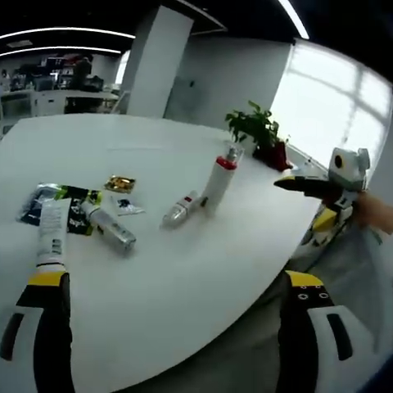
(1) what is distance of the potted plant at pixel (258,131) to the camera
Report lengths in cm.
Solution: 96.8 centimeters
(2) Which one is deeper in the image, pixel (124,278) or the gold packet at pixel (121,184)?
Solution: the gold packet at pixel (121,184)
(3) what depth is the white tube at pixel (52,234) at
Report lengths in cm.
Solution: 17.4 centimeters
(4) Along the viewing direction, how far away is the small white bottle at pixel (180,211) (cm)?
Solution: 32.5 centimeters
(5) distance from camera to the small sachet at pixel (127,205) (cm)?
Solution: 32.2 centimeters
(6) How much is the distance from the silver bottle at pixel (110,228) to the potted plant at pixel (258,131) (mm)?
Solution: 1002 millimeters
